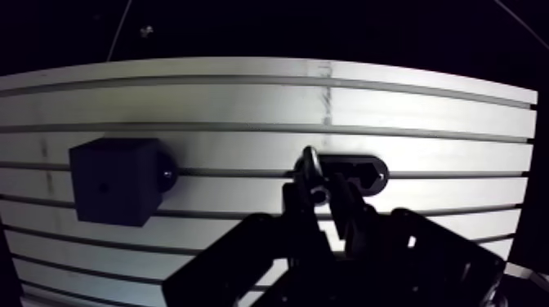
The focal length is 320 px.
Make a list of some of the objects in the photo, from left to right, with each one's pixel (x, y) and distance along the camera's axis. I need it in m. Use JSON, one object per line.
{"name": "black plastic block", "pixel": [114, 180], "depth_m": 0.265}
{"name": "black plastic bracket", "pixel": [370, 175], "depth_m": 0.316}

